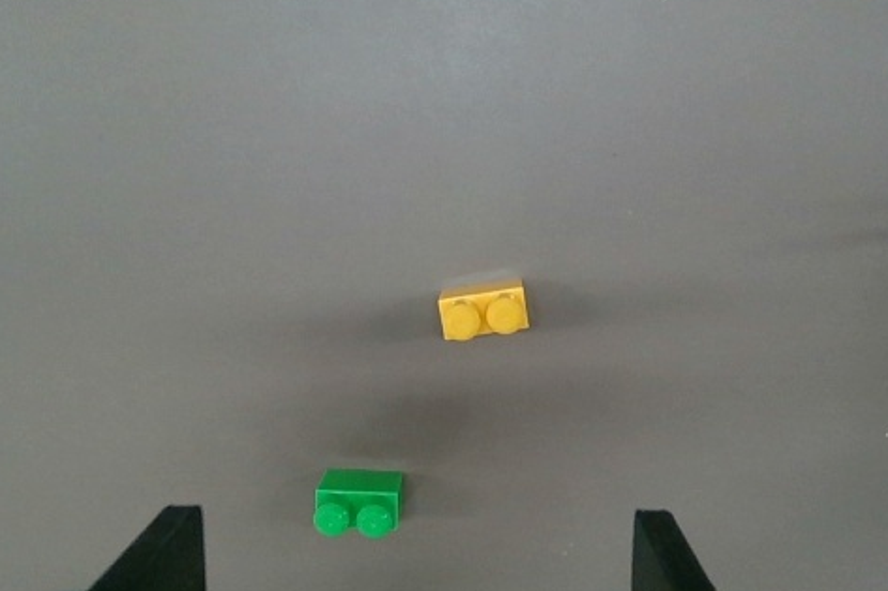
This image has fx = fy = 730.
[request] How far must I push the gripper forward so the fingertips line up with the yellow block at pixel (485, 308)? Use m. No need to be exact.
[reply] Roughly 0.36 meters.
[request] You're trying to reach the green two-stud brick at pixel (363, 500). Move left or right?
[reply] The answer is left.
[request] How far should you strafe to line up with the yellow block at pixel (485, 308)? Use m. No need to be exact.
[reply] 0.02 meters right, roughly.
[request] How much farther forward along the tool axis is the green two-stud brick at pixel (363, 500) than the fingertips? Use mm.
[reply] I'd say 371 millimeters.
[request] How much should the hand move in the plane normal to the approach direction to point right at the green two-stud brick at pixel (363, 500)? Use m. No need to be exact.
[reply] Move the gripper 0.07 meters left and 0.16 meters down.
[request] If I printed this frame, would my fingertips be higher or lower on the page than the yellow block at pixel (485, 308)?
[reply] The fingertips are lower in the frame.
